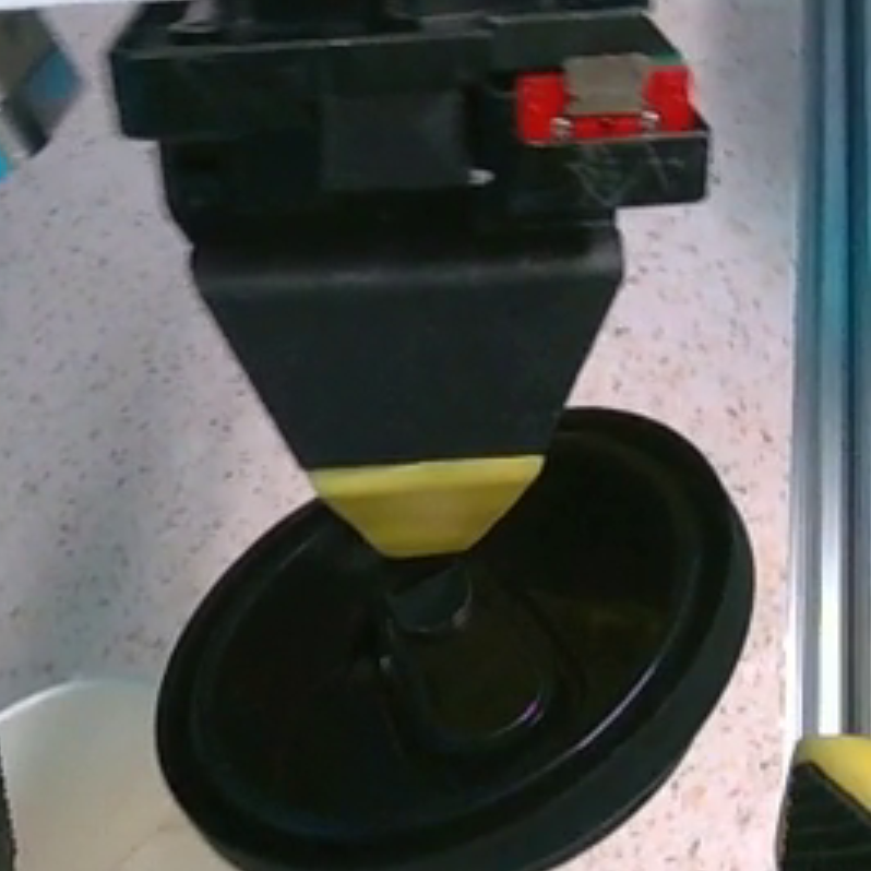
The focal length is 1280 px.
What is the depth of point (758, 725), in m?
0.37
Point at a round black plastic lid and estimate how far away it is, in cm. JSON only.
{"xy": [384, 728], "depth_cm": 19.2}
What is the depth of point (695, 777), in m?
0.36
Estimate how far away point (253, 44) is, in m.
0.14
